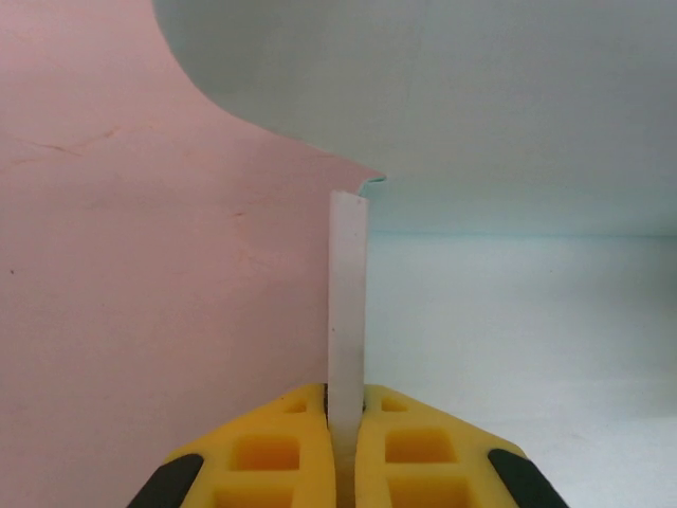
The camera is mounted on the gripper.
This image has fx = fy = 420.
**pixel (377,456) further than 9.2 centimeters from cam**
nope

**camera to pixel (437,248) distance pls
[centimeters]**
12.4 centimeters

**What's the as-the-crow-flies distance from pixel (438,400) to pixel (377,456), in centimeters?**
6.1 centimeters

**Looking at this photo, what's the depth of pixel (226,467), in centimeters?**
6.0 centimeters

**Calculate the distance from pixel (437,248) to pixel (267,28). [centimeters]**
8.4 centimeters

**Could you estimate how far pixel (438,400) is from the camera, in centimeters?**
11.8 centimeters

